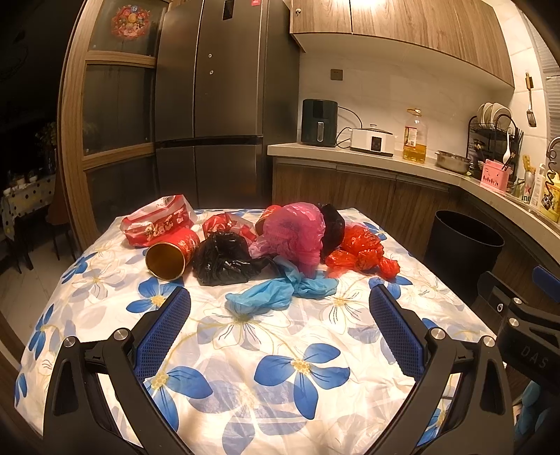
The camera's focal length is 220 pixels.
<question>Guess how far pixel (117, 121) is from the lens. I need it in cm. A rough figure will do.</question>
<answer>It's roughly 89 centimetres from the lens.</answer>
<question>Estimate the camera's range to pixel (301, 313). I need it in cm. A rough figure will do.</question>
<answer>The depth is 27 centimetres.</answer>
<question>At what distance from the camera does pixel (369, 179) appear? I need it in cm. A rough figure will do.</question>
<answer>93 centimetres or so.</answer>
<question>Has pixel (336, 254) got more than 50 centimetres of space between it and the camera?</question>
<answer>Nope.</answer>
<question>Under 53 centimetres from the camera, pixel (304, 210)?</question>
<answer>Yep.</answer>
